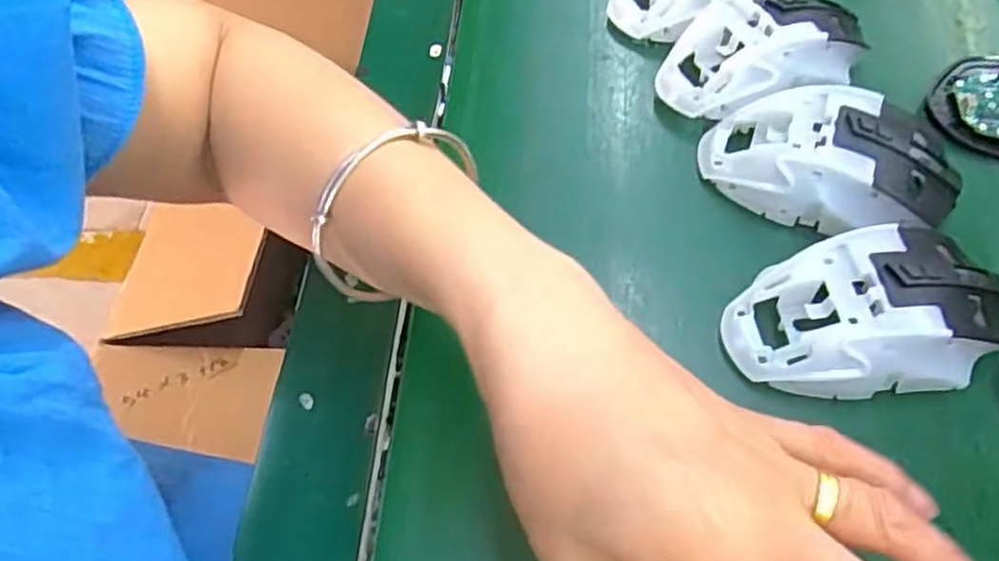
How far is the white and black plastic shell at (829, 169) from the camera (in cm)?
34.1
